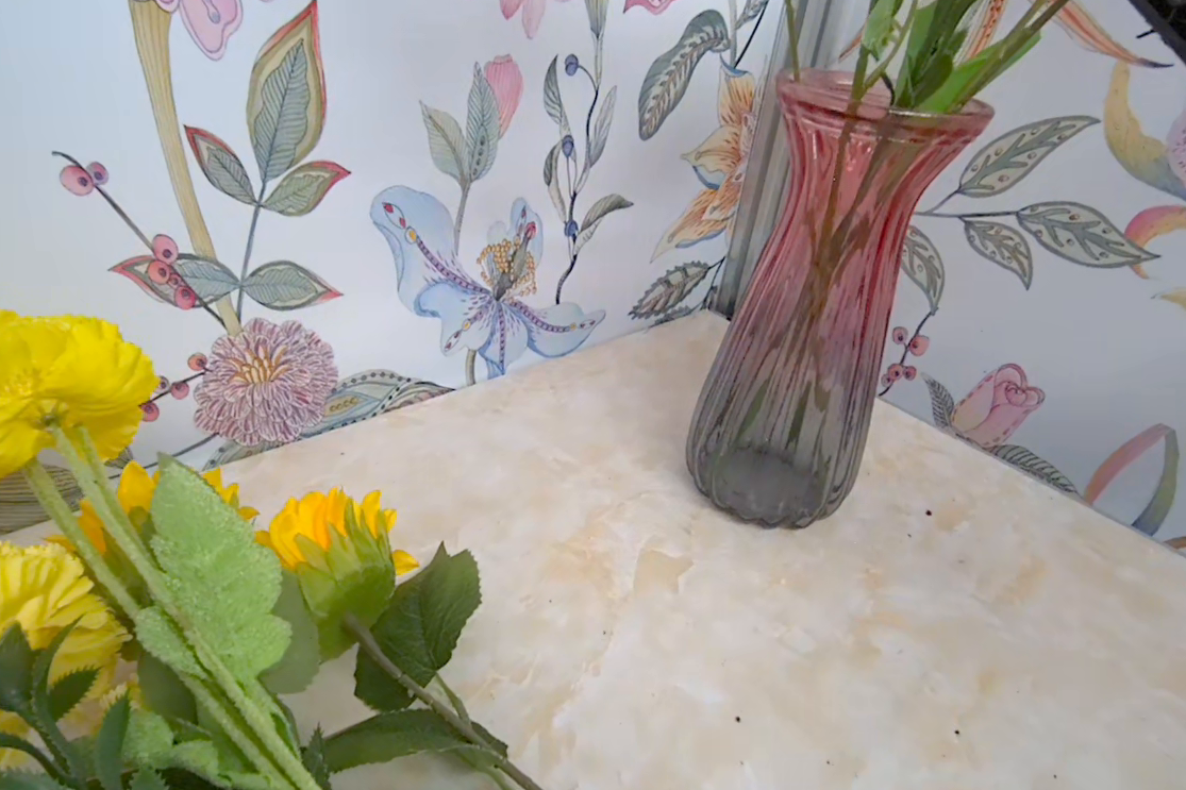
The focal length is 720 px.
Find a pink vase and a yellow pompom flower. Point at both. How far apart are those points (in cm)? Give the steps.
Pink vase: at (786, 402), depth ≈ 38.4 cm
Yellow pompom flower: at (27, 375), depth ≈ 23.0 cm
Offset in the image plane ≈ 29.5 cm
Depth offset = 38.4 - 23.0 = 15.4 cm
Total distance = sqrt(offset in the image plane^2 + depth offset^2) = sqrt(29.5^2 + 15.4^2) = 33.3 cm
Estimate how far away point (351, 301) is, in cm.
46.0
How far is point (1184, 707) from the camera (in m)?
0.352
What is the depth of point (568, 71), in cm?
48.3
